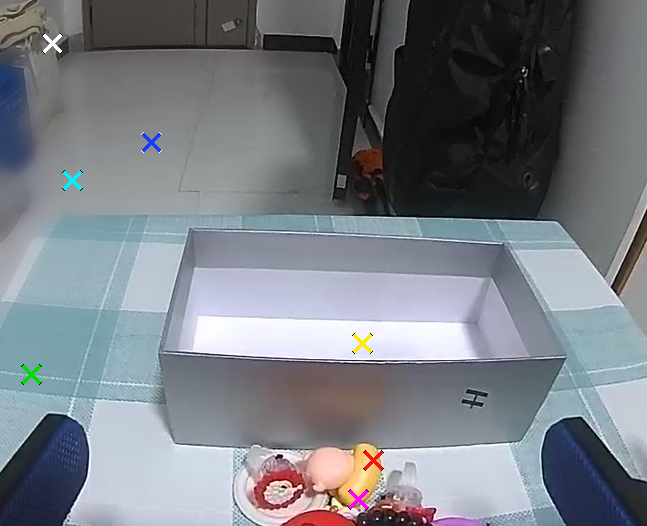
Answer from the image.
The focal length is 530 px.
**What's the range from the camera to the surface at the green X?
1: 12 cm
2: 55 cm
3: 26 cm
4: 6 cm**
3

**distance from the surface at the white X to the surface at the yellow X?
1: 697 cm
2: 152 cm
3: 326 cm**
2

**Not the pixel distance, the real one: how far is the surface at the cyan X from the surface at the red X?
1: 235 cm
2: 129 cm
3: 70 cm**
2

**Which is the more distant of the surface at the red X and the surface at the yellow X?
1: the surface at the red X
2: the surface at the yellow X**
2

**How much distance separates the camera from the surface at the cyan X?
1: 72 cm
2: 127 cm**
2

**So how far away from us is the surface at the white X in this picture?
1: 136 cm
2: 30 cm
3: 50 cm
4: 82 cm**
1

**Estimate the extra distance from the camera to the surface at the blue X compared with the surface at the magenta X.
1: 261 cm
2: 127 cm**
2

